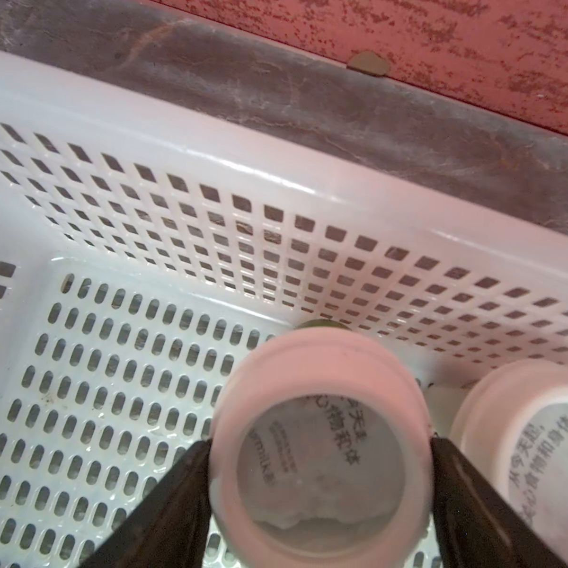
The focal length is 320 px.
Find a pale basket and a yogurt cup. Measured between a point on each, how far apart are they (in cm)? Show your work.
Pale basket: pixel (311, 162), depth ≈ 8.9 cm
Yogurt cup: pixel (311, 363), depth ≈ 8.6 cm
Difference in the image plane ≈ 5.2 cm
Depth difference = 8.9 - 8.6 = 0.3 cm
Straight-line distance = √(difference in the image plane² + depth difference²) = √(5.2² + 0.3²) = 5.2 cm
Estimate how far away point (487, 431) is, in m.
0.106
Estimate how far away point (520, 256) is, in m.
0.093
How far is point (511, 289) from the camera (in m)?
0.109
